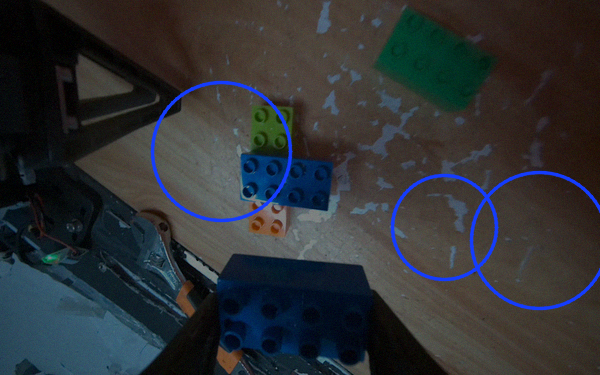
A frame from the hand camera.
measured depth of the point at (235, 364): 8 inches.
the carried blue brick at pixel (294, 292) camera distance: 3 inches.
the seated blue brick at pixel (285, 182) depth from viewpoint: 6 inches.
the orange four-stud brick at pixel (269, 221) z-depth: 7 inches.
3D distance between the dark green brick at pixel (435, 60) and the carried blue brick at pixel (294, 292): 6 inches.
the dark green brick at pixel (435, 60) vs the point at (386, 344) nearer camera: The point at (386, 344).
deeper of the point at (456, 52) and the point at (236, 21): The point at (236, 21).
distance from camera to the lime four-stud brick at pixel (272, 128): 6 inches.
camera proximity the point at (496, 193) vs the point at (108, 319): The point at (496, 193).
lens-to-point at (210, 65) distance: 7 inches.
